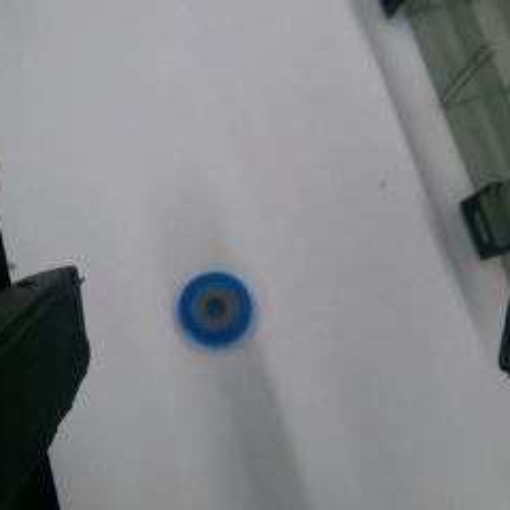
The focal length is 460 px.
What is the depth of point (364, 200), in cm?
19.9
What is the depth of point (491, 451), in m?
0.184
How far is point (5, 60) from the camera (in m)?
0.201
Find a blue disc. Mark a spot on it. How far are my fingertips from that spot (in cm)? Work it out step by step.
Where the fingertips would meet: at (286, 281), depth ≈ 11.2 cm
Blue disc: at (215, 302), depth ≈ 18.6 cm
Forward = object depth − fingertip depth = 18.6 − 11.2 = 7.4 cm
Right of the fingertips ≈ -2.3 cm
Down from the fingertips ≈ 1.3 cm
Straight-line distance = √(forward² + right² + down²) = √(7.4² + (-2.3)² + 1.3²) = 7.9 cm
